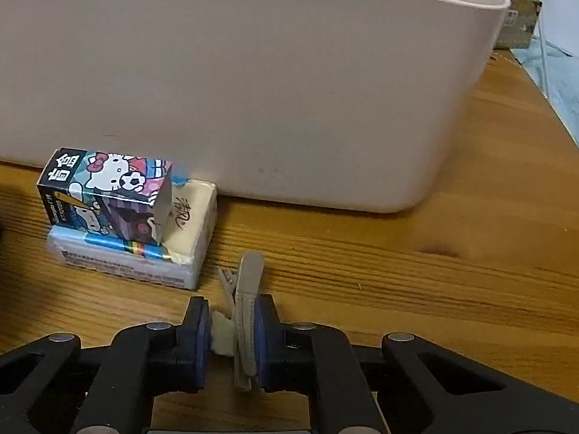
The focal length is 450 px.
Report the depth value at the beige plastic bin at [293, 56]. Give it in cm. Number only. 15.0
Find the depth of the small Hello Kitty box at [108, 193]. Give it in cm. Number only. 16.1
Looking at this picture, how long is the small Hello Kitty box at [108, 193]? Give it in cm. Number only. 5.4
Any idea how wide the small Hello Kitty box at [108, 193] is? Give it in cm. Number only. 3.3
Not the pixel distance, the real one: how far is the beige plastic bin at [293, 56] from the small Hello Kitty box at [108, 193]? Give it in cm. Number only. 8.4
